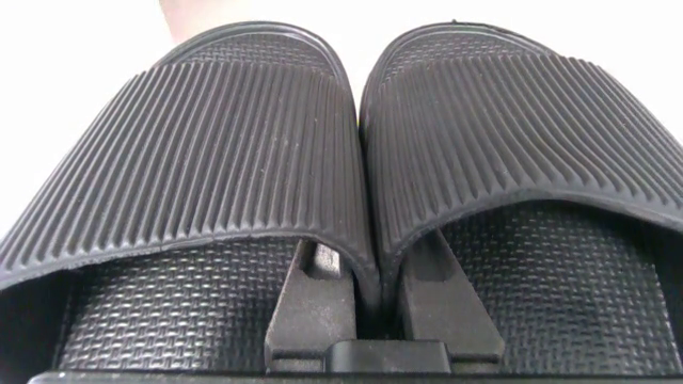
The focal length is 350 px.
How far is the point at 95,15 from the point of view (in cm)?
22.3

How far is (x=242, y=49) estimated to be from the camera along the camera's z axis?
149mm

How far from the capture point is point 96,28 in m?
0.231

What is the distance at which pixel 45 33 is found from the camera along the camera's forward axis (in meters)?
0.234

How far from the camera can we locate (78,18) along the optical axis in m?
0.225

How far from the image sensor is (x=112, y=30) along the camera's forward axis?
0.761ft

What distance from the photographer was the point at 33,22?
0.228 m
